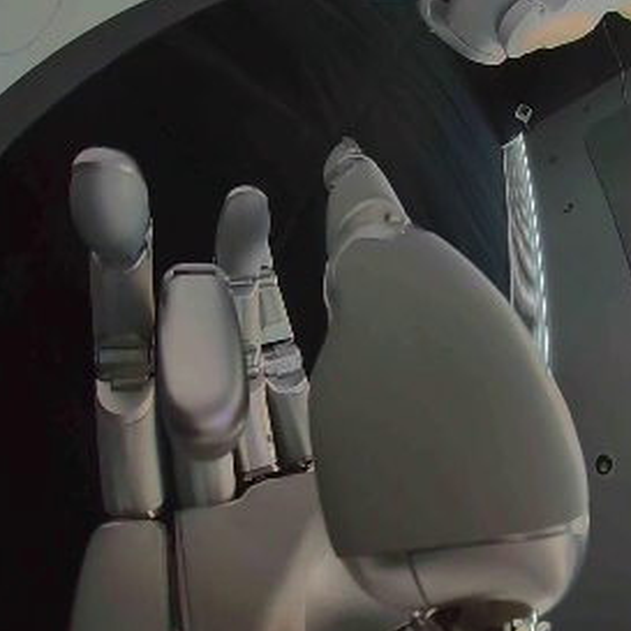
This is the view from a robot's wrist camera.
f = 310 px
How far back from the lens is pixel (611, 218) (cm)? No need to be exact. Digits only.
121
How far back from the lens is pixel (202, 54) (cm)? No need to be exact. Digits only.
36
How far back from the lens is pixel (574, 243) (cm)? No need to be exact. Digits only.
138
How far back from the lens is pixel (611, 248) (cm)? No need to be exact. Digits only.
116
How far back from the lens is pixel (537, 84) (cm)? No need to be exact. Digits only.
193
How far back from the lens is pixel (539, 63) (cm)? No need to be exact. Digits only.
185
